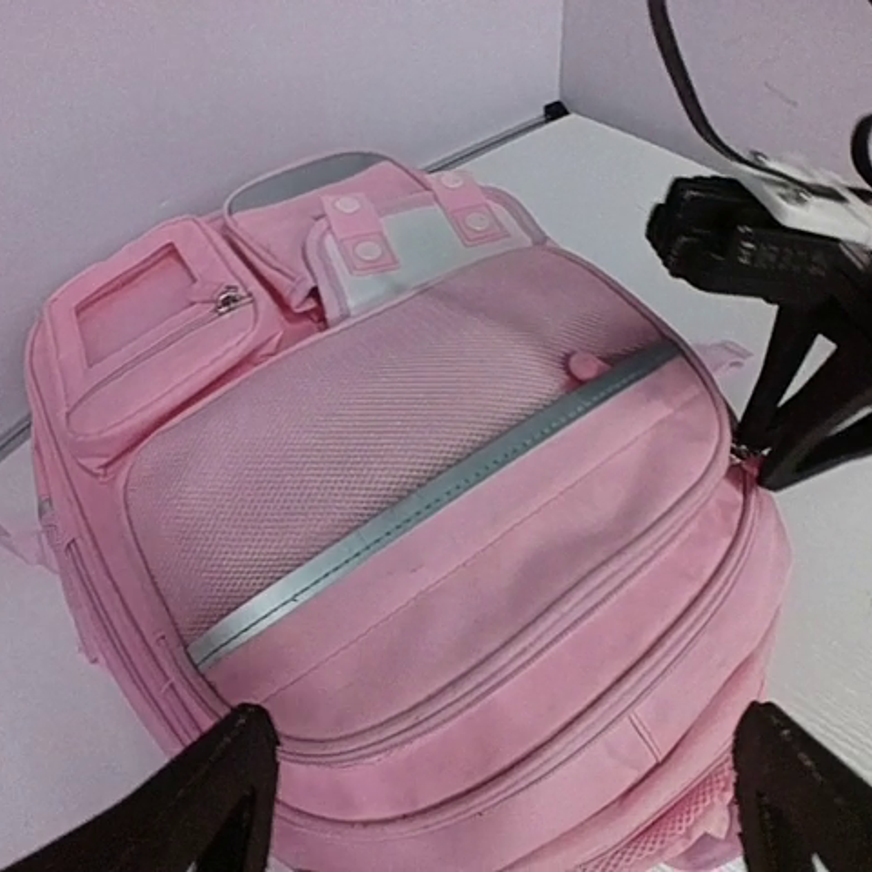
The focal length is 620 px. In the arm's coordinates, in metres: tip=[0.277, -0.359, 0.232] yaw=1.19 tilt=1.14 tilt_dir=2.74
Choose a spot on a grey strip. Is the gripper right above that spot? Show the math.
Grey strip: at (445, 489)
Where the gripper would land: (502, 797)
Error right in the picture: about -0.020 m
Error up in the picture: about 0.093 m
Picture right, in the arm's axes = (cos(yaw), sin(yaw)) = (cos(1.19), sin(1.19)) = (0.372, 0.928)
Picture up, in the arm's axes = (-sin(yaw), cos(yaw)) = (-0.928, 0.372)
Move = error right * picture right + error up * picture up = -0.020 * (0.372, 0.928) + 0.093 * (-0.928, 0.372) = (-0.094, 0.016) m
Goal = tip + move = (0.277, -0.359) + (-0.094, 0.016) = (0.183, -0.343) m
Distance to move = sqrt((-0.094)^2 + 0.016^2) = 0.095 m
Lined up (within 0.02 m)? 0.095 >= 0.02, so no
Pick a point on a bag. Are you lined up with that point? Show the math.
Bag: at (389, 482)
Where the gripper would land: (502, 797)
Error right in the picture: about -0.040 m
Error up in the picture: about 0.096 m
Picture right, in the arm's axes = (cos(yaw), sin(yaw)) = (cos(1.19), sin(1.19)) = (0.372, 0.928)
Picture up, in the arm's axes = (-sin(yaw), cos(yaw)) = (-0.928, 0.372)
Move = error right * picture right + error up * picture up = -0.040 * (0.372, 0.928) + 0.096 * (-0.928, 0.372) = (-0.104, -0.001) m
Goal = tip + move = (0.277, -0.359) + (-0.104, -0.001) = (0.173, -0.360) m
Distance to move = sqrt((-0.104)^2 + (-0.001)^2) = 0.104 m
Lined up (within 0.02 m)? 0.104 >= 0.02, so no
